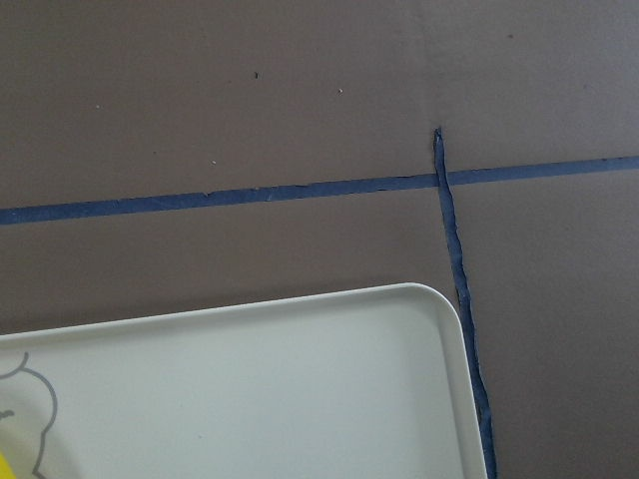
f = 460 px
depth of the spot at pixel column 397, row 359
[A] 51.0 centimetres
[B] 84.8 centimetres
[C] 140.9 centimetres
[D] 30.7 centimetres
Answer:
D
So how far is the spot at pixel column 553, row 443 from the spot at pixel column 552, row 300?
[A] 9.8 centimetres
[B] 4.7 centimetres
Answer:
A
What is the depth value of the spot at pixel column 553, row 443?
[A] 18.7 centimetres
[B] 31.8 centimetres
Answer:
B
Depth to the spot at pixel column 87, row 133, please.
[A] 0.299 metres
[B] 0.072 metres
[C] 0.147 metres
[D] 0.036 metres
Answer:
A
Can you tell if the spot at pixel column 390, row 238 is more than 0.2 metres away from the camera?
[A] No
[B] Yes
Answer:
B
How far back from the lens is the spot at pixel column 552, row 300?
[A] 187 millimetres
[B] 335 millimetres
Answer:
B
